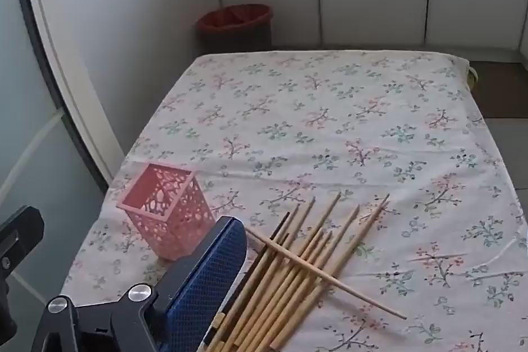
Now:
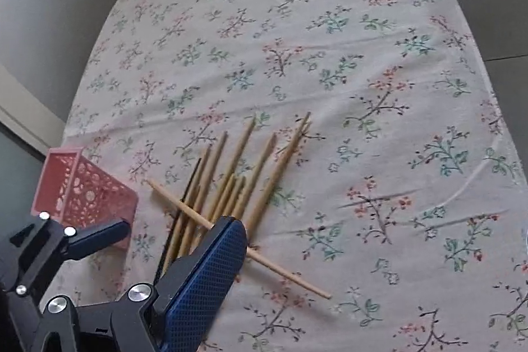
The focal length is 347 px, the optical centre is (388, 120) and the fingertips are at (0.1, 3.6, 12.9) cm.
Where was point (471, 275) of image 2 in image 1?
[506, 310]
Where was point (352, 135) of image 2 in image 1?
[420, 214]
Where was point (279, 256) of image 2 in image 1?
[360, 290]
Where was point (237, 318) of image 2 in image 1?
[315, 336]
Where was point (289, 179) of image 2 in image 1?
[370, 238]
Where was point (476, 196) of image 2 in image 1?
[508, 260]
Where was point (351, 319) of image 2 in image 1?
[417, 338]
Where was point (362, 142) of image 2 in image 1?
[427, 220]
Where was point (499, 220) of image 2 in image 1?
[524, 276]
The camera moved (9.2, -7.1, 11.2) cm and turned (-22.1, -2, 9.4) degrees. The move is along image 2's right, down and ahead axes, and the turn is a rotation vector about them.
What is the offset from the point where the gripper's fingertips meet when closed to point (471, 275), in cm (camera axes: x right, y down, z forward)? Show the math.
Same point in image 1: (506, 310)
Lens distortion: too large to triangulate
Depth by eye ≈ 23.7 cm
Right of the camera ≈ 6.3 cm
Down from the camera ≈ 11.7 cm
Offset = (right, down, depth) − fingertips = (6.3, 11.7, 23.7) − (0.1, 3.6, 12.9) = (6.2, 8.1, 10.8) cm
Between the fingers? no
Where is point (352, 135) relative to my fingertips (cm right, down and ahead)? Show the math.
Same point in image 1: (420, 214)
Lens distortion: small
Corrected for the turn = (420, 214) rotated by (22.1, 2, -9.4) degrees = (435, 71)
Parallax in x = 435 − 352 = 83 px
Pixels from centre = 435 − 388 = 47 px
Depth = (focal length × move right − pixels from centre × move ahead) / parallax = (347 × 9.2 − 47 × 11.2) / 83 = (3192.4 − 526.4) / 83 = 2666 / 83 = 32.1 cm
Right of the camera = (x − centre x) × depth / focal length = (352 − 388) × 32.1 / 347 = -3.3 cm
Down from the camera = (y − centre y) × depth / focal length = (135 − 120) × 32.1 / 347 = 1.4 cm
Offset = (right, down, depth) − fingertips = (-3.3, 1.4, 32.1) − (0.1, 3.6, 12.9) = (-3.4, -2.2, 19.2) cm
Between the fingers? no
